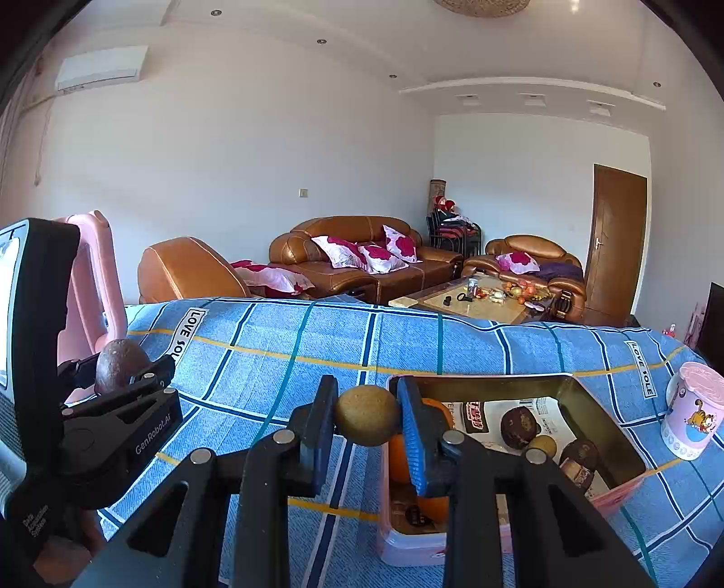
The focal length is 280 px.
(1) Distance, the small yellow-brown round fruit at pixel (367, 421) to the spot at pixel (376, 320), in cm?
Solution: 22.2
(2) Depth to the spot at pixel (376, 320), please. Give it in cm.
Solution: 31.9
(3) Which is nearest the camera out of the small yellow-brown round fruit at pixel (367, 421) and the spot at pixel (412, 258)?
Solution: small yellow-brown round fruit at pixel (367, 421)
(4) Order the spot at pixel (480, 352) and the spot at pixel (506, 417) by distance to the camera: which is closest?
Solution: spot at pixel (506, 417)
